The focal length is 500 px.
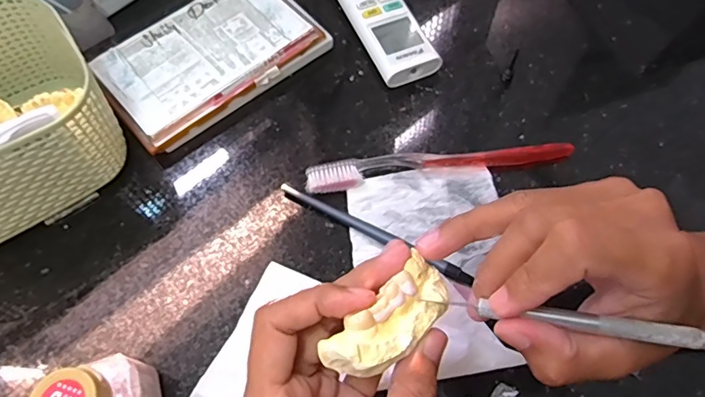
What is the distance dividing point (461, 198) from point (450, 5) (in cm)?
18.4

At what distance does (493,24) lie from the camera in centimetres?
41.4

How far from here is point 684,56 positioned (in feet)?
1.310

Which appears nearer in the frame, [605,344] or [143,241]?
[605,344]

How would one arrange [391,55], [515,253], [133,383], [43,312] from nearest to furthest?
[515,253], [133,383], [43,312], [391,55]

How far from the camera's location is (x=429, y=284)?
219 millimetres

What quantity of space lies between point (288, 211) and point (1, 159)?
160 millimetres

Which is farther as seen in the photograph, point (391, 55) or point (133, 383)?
point (391, 55)

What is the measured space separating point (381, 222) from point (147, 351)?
0.527ft

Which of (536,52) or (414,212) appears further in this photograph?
(536,52)

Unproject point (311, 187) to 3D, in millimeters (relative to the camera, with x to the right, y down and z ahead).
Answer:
(-27, -7, 338)

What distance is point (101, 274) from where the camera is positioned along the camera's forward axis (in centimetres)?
32.4

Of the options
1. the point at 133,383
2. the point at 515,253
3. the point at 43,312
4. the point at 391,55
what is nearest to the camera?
the point at 515,253

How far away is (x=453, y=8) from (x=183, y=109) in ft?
0.774

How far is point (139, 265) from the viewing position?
0.327 m

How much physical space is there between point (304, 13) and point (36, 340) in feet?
0.955

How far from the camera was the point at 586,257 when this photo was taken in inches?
6.88

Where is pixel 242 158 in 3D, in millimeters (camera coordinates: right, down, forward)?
(-78, -29, 360)

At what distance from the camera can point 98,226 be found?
0.338 m

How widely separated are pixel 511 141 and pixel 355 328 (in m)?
0.220

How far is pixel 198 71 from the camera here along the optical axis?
0.365 metres

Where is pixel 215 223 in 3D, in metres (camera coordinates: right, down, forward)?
(-0.091, 0.017, 0.338)

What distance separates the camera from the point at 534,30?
0.409m
